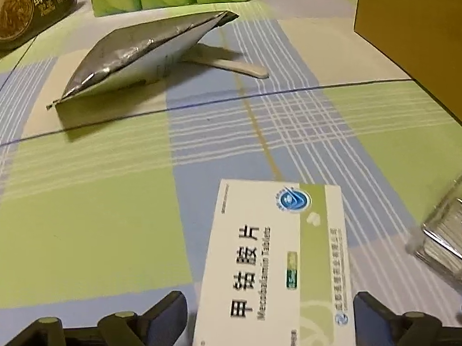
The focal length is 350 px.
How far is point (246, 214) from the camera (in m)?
0.163
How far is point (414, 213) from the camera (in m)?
0.227
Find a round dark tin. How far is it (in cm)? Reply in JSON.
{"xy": [23, 1], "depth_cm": 36.1}
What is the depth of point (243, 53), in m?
0.355
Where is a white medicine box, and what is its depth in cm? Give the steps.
Pixel: (278, 280)
Endpoints: (201, 284), (350, 290)
Apparent size = sqrt((350 - 201)^2 + (290 - 284)^2) = 149 px
True size ≈ 6.1 cm
Distance = focal length * true size / apparent size = 350 * 6.1 / 149 = 14.3 cm
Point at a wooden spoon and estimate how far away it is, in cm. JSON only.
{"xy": [230, 65], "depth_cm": 32.9}
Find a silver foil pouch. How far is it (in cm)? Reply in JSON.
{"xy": [135, 53], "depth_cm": 26.3}
